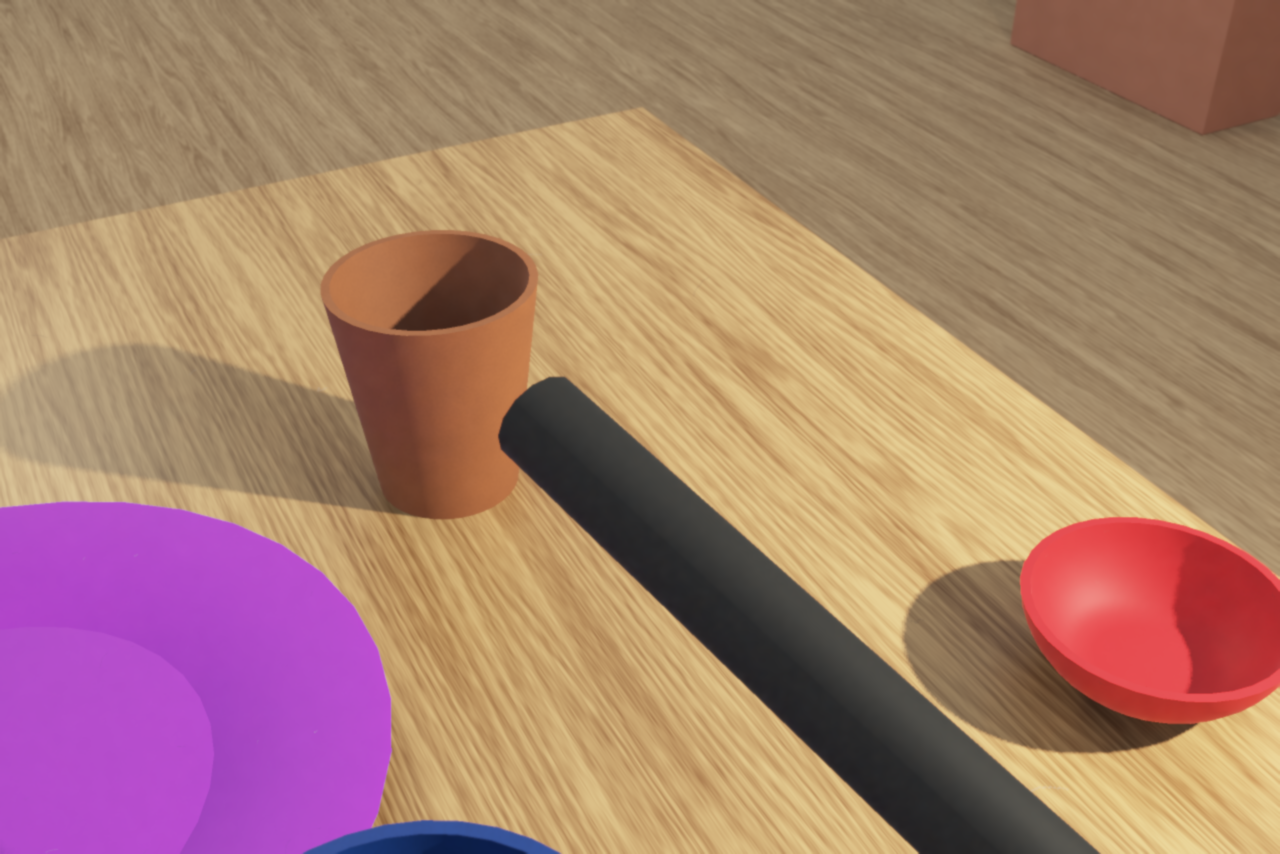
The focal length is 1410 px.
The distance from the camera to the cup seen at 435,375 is 0.454 m.
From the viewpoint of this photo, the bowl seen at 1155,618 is 0.450 m away.
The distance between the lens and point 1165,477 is 1.623 m.
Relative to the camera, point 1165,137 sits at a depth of 2.411 m.
